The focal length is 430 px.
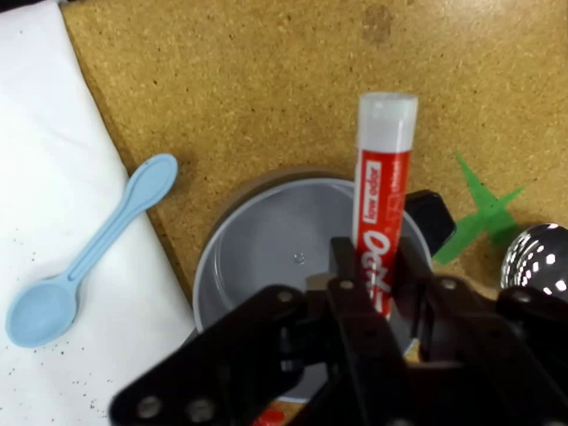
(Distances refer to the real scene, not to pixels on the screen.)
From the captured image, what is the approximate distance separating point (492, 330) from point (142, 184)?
19.1 centimetres

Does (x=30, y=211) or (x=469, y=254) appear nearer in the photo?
(x=30, y=211)

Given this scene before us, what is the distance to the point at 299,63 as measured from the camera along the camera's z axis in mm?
245

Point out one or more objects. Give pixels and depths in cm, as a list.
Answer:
- marker (384,171): 14.0 cm
- open pot (273,236): 26.8 cm

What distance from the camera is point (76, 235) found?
24.8 cm

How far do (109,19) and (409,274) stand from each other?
0.197 m

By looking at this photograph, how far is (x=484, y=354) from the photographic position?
9.0cm

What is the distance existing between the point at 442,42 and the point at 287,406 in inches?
10.27

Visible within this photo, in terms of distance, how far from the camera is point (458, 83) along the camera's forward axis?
10.23 inches

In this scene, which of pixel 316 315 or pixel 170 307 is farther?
pixel 170 307

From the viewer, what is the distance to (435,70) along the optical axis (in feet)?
0.839

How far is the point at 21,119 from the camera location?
0.231m

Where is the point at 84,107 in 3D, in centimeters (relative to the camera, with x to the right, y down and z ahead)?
(-10.5, -5.5, 23.2)

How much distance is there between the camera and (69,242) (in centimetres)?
24.9

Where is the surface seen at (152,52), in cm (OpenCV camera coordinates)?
(-7.0, -8.5, 23.4)

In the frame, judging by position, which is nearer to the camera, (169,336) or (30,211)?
(30,211)

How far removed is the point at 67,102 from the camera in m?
0.231

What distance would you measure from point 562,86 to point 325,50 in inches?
6.05
